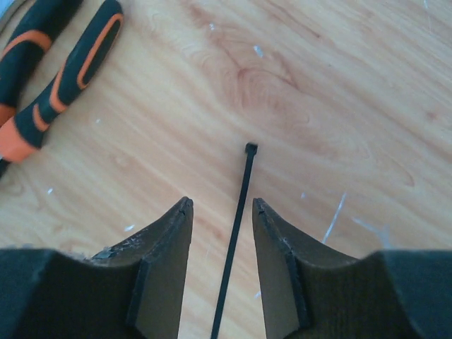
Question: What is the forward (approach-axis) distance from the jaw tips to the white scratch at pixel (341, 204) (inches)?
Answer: about 1.0 inches

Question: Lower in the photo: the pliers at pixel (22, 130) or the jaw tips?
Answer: the jaw tips

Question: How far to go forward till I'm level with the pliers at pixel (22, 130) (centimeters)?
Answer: about 5.5 centimeters

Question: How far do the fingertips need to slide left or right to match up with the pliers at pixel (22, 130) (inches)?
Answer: 5.0 inches left

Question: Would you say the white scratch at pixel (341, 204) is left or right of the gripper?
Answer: right

